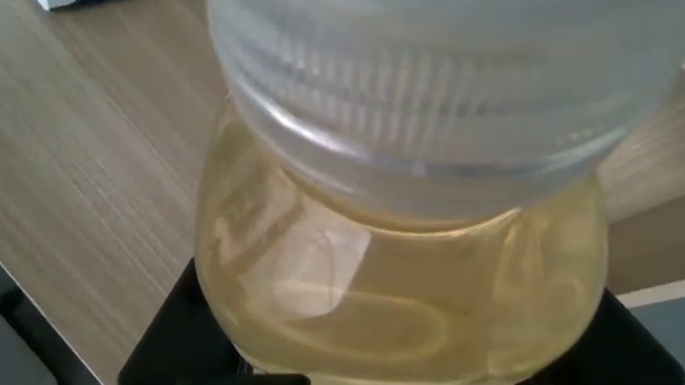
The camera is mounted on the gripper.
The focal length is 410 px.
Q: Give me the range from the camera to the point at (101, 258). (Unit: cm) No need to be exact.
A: 29 cm
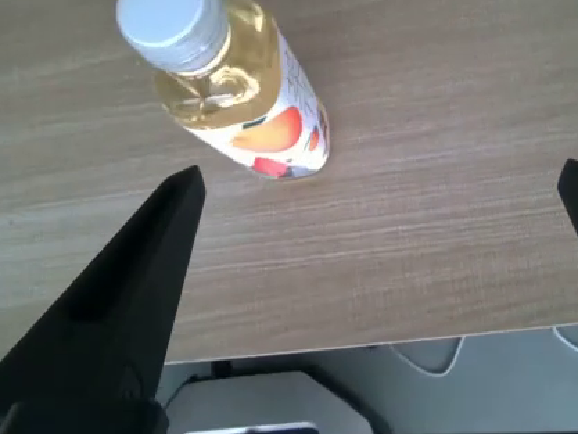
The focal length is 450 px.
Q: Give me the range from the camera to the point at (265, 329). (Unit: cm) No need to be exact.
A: 33 cm
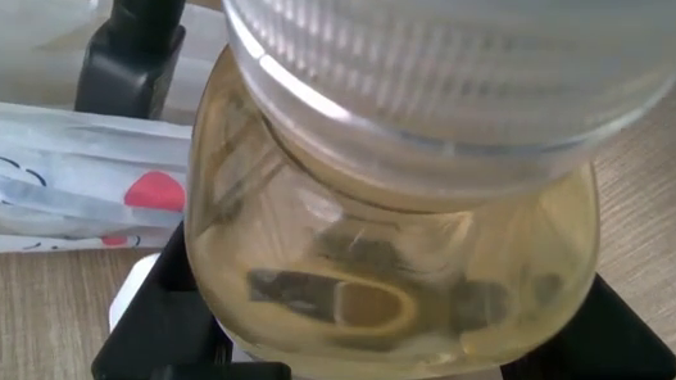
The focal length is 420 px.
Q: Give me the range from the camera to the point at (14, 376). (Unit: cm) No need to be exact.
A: 17 cm
